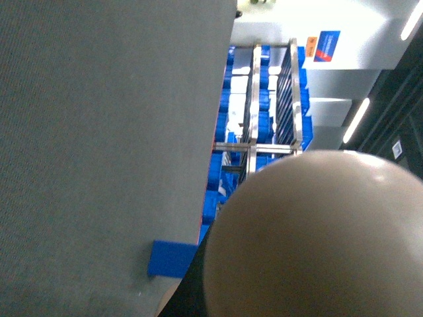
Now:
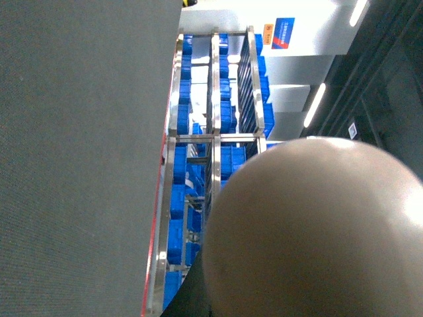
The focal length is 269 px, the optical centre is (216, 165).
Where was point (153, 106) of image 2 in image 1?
[207, 110]
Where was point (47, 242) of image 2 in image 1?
[133, 218]
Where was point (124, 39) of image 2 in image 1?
[194, 47]
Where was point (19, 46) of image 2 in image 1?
[133, 50]
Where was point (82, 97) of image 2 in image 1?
[164, 96]
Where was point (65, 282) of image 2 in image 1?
[140, 257]
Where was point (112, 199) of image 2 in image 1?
[174, 190]
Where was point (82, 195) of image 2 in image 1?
[156, 182]
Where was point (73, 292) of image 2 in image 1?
[144, 268]
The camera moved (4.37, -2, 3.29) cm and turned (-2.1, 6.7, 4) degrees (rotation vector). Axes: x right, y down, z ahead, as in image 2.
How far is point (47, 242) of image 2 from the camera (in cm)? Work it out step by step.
Match in image 1: (133, 218)
Lens distortion: small
Corrected for the turn = (133, 218) rotated by (2.1, -6.7, -4) degrees = (102, 217)
Parallax in x = 102 - 47 = 55 px
Pixels from centre = 102 - 216 = -114 px
Depth = (focal length * move right - pixels from centre * move ahead) / parallax = (269 * 4.37 - (-114) * 3.29) / 55 = (1175.53 - (-375.06)) / 55 = 1550.59 / 55 = 28.2 cm
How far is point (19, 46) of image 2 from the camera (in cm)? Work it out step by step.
Match in image 1: (133, 50)
Lens distortion: small
Corrected for the turn = (133, 50) rotated by (2.1, -6.7, -4) degrees = (86, 40)
Parallax in x = 86 - 19 = 67 px
Pixels from centre = 86 - 216 = -130 px
Depth = (focal length * move right - pixels from centre * move ahead) / parallax = (269 * 4.37 - (-130) * 3.29) / 67 = (1175.53 - (-427.7)) / 67 = 1603.23 / 67 = 23.9 cm
